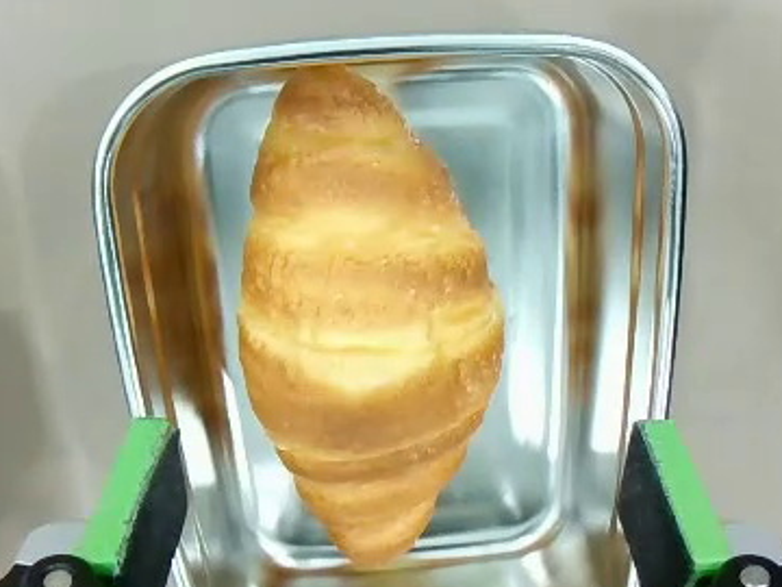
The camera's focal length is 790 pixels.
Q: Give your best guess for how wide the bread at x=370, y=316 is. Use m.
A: 0.065
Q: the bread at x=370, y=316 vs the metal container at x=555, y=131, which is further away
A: metal container
